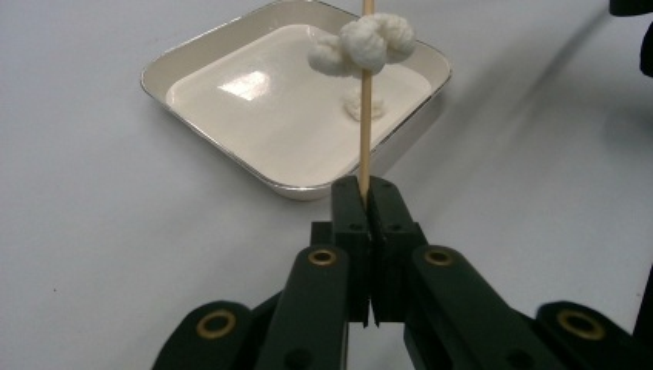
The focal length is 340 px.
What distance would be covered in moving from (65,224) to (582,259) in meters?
0.238

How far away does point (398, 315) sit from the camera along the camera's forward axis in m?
0.077

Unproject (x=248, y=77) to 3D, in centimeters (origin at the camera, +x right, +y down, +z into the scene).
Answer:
(-5.3, -7.2, 22.4)

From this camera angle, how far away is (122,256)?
146 mm

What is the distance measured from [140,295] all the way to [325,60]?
0.386 ft

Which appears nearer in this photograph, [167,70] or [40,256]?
[40,256]

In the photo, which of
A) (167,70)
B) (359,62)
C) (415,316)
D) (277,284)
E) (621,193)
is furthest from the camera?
(167,70)

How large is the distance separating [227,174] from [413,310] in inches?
5.10

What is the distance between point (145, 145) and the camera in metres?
0.187

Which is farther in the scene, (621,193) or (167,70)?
(167,70)

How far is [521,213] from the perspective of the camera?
16.3cm

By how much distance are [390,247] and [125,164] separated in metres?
0.163

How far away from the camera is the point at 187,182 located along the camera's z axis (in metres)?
0.172

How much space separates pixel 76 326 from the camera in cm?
12.8

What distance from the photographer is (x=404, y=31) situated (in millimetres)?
92

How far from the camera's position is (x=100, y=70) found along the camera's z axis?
0.758 ft

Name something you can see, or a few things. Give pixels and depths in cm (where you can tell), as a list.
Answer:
- white square tray (254, 104): 20.8 cm
- thin wooden skewer (365, 130)

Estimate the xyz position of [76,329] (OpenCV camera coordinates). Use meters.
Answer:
(-0.096, 0.055, 0.127)
